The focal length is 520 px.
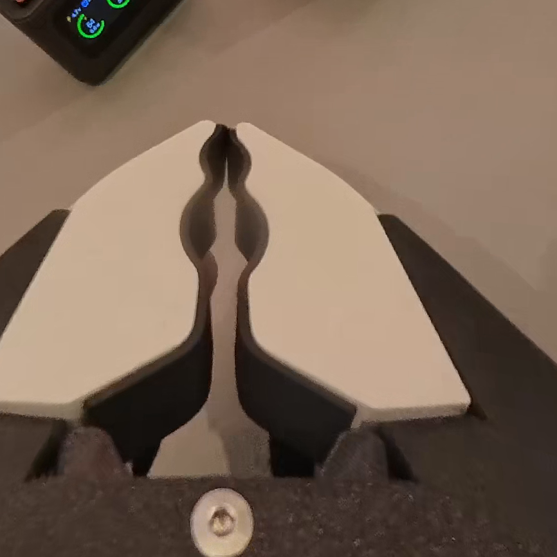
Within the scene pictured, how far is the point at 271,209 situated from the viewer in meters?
0.096

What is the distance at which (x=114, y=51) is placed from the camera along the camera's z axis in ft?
0.700

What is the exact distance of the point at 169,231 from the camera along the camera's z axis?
0.089 meters

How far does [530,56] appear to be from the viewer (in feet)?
0.525

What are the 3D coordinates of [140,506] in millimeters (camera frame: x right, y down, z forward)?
(-14, 21, 55)

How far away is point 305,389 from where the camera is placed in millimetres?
71

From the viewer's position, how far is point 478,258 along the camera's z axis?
15.3 centimetres

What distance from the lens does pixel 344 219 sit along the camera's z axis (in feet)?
0.313

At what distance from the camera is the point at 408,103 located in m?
0.170

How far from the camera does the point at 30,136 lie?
0.230 meters

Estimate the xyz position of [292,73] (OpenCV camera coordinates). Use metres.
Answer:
(0.006, -0.080, 0.189)
